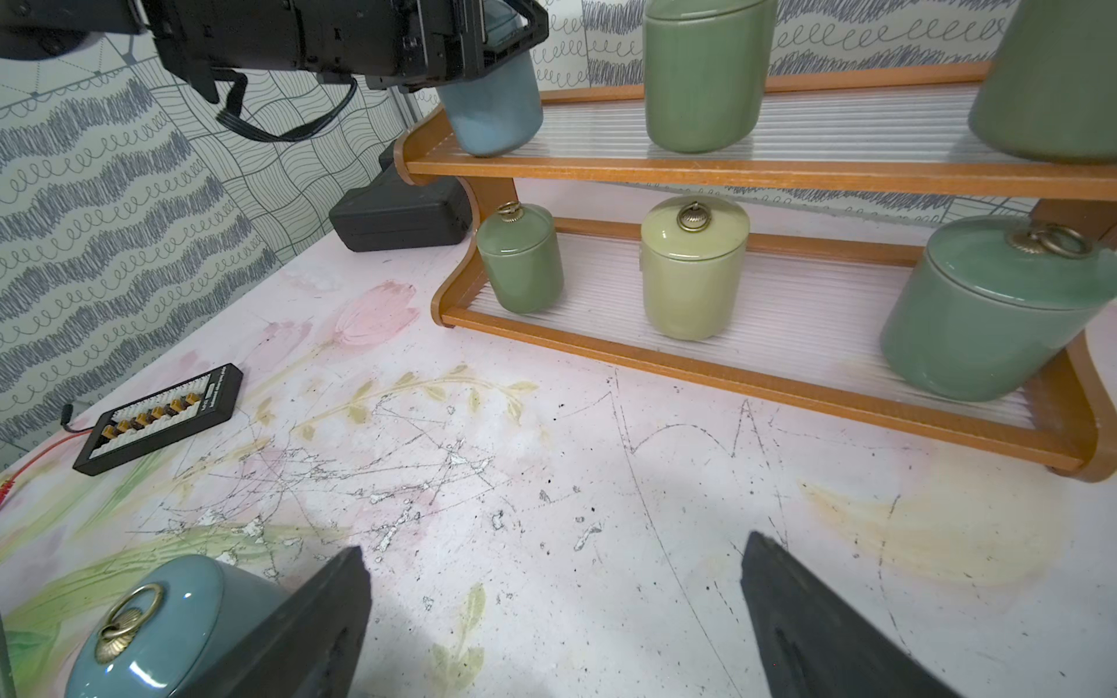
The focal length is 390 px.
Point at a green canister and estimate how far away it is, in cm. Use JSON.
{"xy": [707, 39], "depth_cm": 21.4}
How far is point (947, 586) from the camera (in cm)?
21.7
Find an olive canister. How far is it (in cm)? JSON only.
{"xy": [696, 228], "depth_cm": 28.3}
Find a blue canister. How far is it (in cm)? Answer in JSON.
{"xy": [494, 107], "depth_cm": 29.3}
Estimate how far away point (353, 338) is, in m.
0.457
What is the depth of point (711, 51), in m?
0.218
